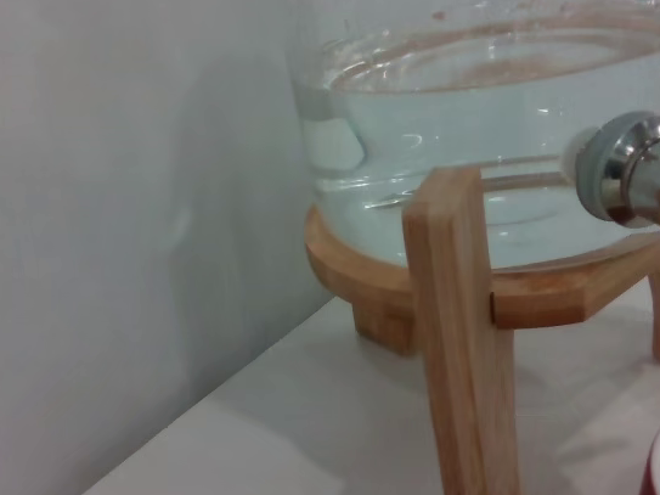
- Roughly how far is the stand leg seen at 457,364 from pixel 399,383 in the actual scene? Round it.
- 16 centimeters.
- Which of the two, pixel 208,386 or the chrome faucet seen at 646,180, is further from the camera?
- Pixel 208,386.
- Verify: pixel 498,490 has smaller depth from the camera than the stand leg seen at 457,364. Write 1 for yes and 0 for no.
- 0
- What distance is pixel 571,125 from the camera at? Round it.
- 21 centimeters.
- please estimate depth for pixel 552,371
Round it.
- 35 centimeters.
- How do pixel 268,355 and pixel 20,187 compare, which is closer to the camera?
- Pixel 20,187.
- Find the real distance, not the image one, between pixel 552,371 and the chrome faucet seen at 646,180. Round it.
- 17 centimeters.
